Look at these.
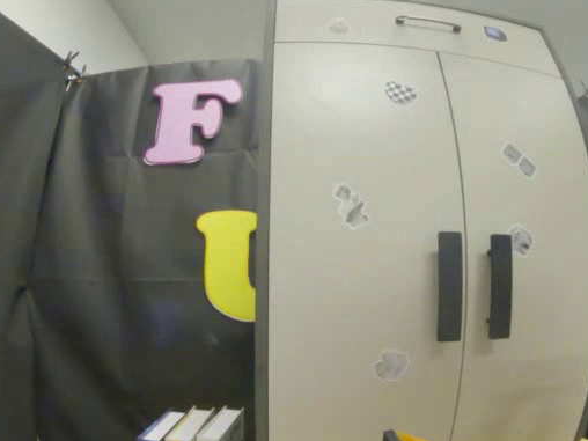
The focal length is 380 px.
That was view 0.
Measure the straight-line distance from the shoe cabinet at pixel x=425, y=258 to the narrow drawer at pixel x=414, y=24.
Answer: 0.468 m
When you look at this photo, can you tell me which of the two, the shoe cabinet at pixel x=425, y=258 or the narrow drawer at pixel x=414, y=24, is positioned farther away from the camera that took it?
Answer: the narrow drawer
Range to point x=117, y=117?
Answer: 1.058 m
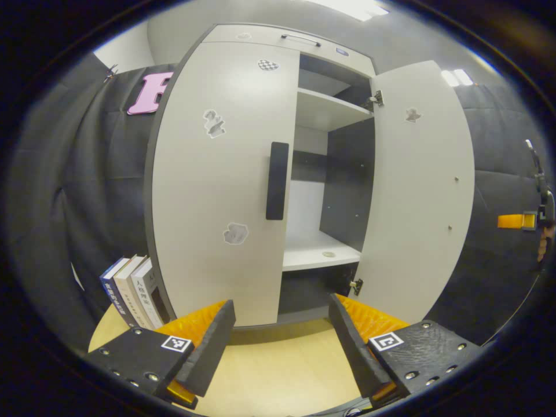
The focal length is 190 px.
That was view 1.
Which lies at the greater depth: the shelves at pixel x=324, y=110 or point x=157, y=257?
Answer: the shelves at pixel x=324, y=110
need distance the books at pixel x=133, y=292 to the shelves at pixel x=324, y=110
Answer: 0.780 m
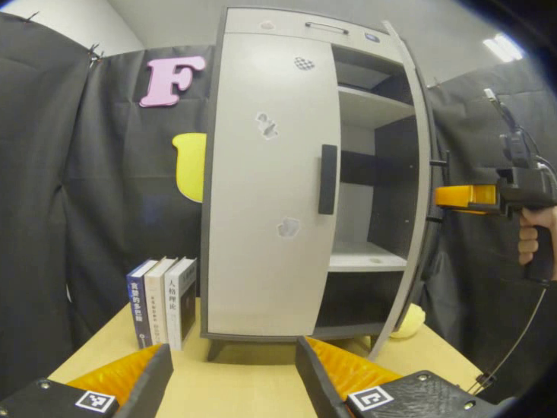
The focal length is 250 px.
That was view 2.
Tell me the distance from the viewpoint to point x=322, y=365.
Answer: 0.104 m
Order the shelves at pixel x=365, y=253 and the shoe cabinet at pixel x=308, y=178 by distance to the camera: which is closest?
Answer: the shoe cabinet
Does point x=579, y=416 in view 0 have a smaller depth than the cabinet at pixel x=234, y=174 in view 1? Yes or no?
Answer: no
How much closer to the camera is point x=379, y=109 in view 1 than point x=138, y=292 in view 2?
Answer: 0.153 m
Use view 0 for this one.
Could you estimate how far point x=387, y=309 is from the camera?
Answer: 0.460 m
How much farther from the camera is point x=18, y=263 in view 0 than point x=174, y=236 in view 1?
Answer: 0.500 m
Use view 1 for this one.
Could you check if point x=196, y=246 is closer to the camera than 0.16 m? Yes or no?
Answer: no
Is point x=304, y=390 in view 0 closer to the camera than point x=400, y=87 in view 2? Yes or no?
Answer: yes
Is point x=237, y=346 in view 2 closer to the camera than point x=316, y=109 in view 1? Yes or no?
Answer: no
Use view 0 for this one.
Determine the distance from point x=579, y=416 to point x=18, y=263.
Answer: 1.354 m
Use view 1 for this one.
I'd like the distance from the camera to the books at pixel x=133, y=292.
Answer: 0.347 m
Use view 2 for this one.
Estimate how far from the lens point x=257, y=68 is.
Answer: 0.468 m
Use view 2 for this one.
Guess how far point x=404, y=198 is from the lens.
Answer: 0.609 m
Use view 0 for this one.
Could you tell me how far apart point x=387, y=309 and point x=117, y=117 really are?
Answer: 1.047 m
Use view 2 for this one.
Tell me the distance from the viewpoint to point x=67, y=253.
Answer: 0.763 m
